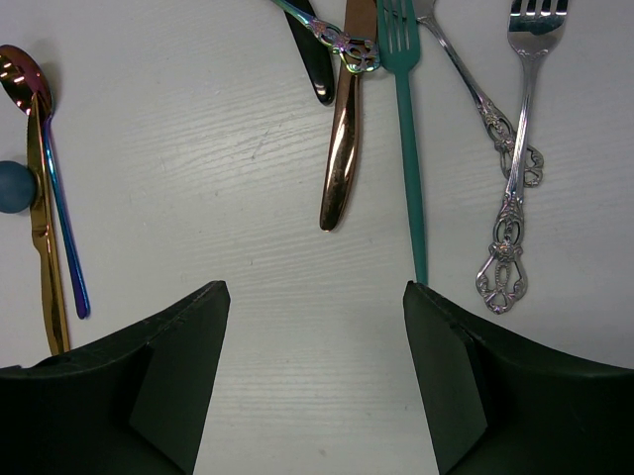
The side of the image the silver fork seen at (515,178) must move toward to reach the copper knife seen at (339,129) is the left.
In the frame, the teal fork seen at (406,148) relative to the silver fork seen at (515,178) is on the left.
